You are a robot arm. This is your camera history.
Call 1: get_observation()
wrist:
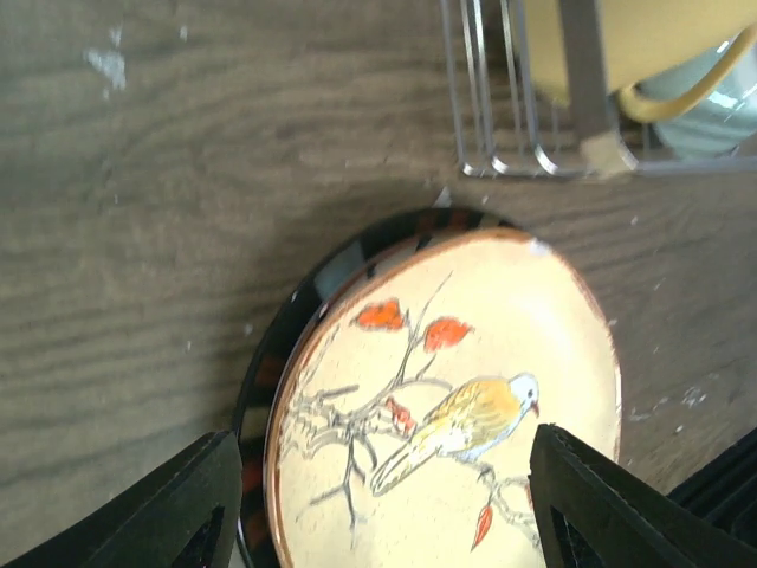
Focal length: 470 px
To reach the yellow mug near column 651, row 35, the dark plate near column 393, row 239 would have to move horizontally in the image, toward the right.
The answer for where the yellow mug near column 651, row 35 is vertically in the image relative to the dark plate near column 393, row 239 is up.
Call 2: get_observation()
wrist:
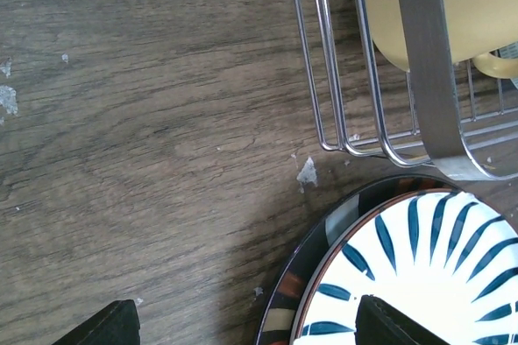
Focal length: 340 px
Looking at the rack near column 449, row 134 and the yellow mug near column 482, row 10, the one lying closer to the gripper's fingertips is the rack.
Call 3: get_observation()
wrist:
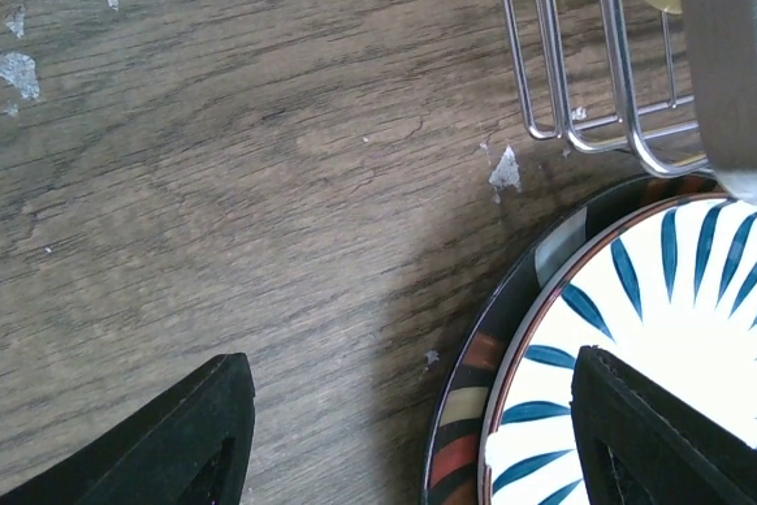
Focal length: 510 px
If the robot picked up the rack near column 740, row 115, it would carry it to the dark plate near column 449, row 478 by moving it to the left in the frame.
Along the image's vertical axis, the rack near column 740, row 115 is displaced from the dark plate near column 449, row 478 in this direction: up.
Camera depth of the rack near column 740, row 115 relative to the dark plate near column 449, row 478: closer.
